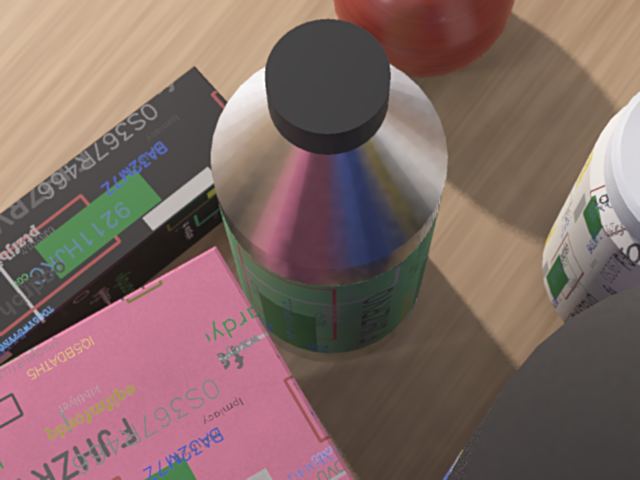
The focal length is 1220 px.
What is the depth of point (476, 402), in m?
0.43
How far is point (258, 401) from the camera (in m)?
0.27
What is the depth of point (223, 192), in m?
0.33
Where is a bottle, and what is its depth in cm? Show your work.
Position in the image: (330, 191)
Edges: (223, 218), (447, 160)
Span in pixels = √((447 - 223)² + (218 - 160)²) = 231 px
Physical span ≈ 6.4 cm
Distance from the camera = focal length · physical span / span in pixels = 1220 · 6.4 / 231 = 33.8 cm
